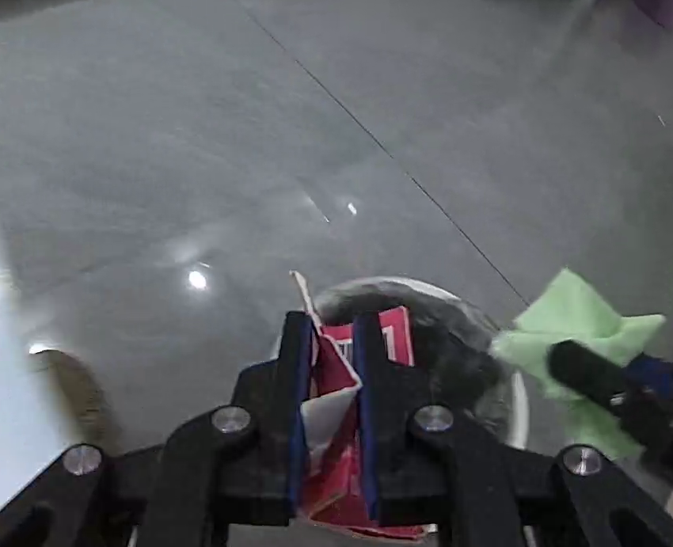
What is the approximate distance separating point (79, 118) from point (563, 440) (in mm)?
1035

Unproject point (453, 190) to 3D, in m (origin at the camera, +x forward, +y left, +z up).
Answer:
(0.958, -0.238, 0.165)

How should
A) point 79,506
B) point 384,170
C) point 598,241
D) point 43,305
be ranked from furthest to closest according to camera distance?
1. point 598,241
2. point 384,170
3. point 43,305
4. point 79,506

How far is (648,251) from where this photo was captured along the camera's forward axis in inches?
41.53

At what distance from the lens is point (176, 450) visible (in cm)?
7.4

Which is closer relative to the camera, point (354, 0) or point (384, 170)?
point (384, 170)

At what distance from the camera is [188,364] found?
0.635 metres

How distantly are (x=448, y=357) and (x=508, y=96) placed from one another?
40.63 inches

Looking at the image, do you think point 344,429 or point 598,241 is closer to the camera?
point 344,429

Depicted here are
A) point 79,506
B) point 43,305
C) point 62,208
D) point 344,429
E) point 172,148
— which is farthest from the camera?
point 172,148

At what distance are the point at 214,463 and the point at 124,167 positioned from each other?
80.6cm

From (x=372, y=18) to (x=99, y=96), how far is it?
82.9 cm

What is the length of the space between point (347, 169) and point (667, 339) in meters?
0.811

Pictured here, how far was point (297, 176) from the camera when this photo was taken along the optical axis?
865mm

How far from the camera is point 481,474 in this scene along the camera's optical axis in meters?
0.069

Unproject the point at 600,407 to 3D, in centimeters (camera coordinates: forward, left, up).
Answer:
(16.7, -10.3, -5.6)

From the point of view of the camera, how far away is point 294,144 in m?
0.904

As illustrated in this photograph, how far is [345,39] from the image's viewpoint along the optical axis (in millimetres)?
1166

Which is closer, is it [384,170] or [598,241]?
[384,170]

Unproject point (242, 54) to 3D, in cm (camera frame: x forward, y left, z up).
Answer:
(101.9, 21.8, 49.8)

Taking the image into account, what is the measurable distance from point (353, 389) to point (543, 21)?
6.796ft

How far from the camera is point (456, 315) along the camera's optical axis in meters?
0.464

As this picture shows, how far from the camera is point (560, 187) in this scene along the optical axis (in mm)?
1075
